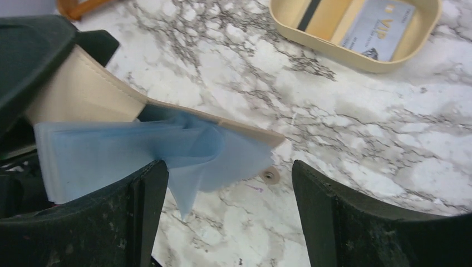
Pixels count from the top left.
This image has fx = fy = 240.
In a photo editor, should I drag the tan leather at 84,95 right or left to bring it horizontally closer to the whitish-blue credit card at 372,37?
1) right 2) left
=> 1)
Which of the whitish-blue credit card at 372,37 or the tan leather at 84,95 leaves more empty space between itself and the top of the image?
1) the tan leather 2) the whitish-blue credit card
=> 1)
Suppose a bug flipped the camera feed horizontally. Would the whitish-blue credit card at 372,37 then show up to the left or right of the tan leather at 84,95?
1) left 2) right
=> 1)
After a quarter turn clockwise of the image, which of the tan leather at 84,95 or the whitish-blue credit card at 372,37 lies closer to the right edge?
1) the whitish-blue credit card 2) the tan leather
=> 1)
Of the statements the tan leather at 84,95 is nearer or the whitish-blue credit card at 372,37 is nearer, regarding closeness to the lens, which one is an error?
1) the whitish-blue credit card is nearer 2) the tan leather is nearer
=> 1)
